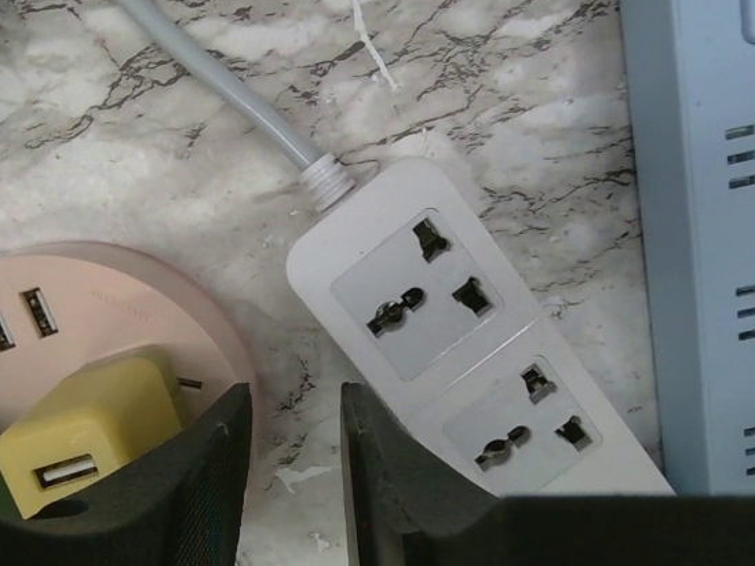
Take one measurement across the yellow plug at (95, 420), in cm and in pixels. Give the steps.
Real size: about 4.4 cm
Opposite edges: (3, 474), (175, 375)
Size in pixels = sqrt((175 - 3)^2 + (474 - 375)^2) = 198 px
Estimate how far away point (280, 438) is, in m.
0.193
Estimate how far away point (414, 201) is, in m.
0.149
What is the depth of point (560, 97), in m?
0.175
